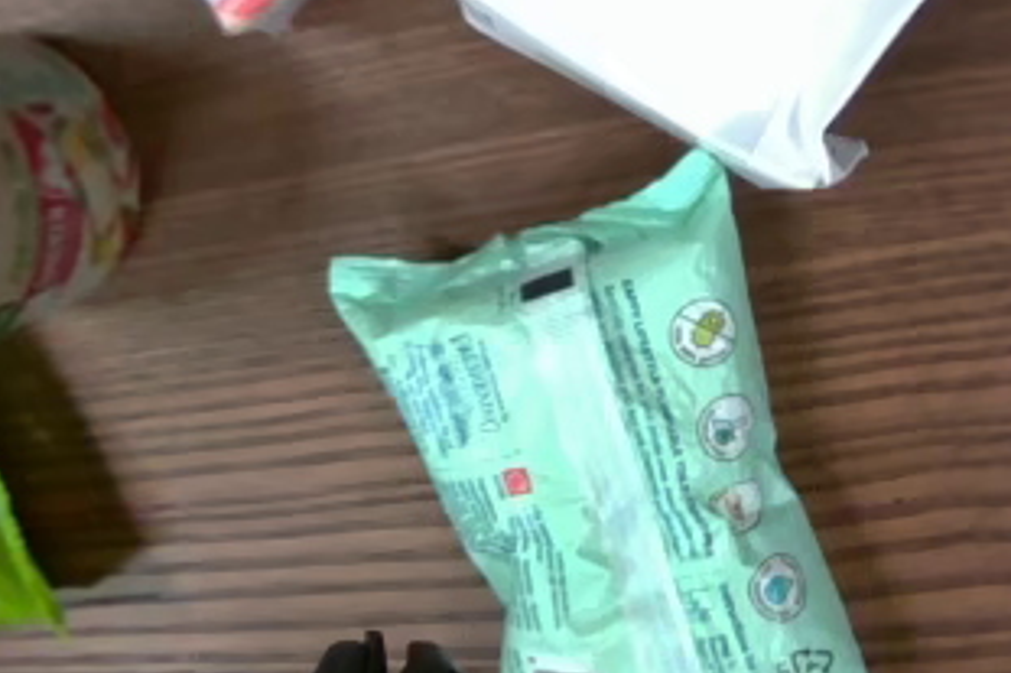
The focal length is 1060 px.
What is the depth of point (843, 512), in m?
0.219
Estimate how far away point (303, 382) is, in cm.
25.0
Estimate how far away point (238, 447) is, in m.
0.260
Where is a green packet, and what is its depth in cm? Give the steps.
Position in the image: (560, 349)
Edges: (462, 538), (775, 441)
Span in the image = √((775 - 462)² + (538 - 441)²) = 328 px
True span ≈ 6.5 cm
Distance from the camera = focal length · true span / span in the image = 1060 · 6.5 / 328 = 21.0 cm
